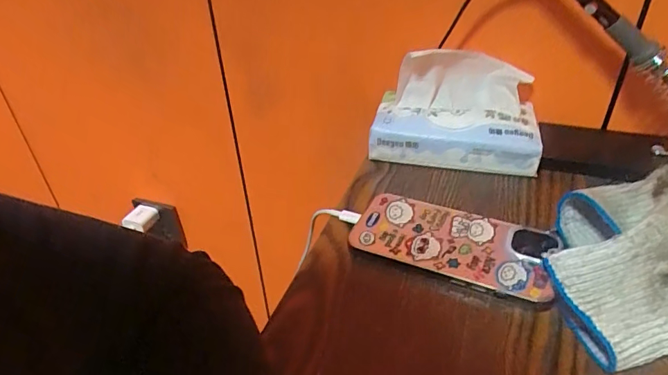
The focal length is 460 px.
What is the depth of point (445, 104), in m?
0.39
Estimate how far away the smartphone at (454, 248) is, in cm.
33.2
